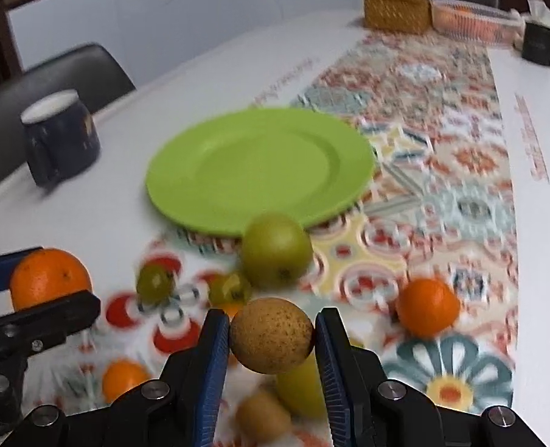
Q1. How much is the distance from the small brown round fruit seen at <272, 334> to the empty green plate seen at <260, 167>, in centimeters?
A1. 26.9

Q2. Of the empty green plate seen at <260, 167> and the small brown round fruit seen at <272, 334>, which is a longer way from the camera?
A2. empty green plate

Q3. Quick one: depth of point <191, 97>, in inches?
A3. 21.3

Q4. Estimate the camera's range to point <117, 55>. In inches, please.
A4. 41.5

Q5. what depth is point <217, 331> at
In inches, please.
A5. 4.2

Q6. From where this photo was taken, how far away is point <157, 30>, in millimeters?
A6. 1164

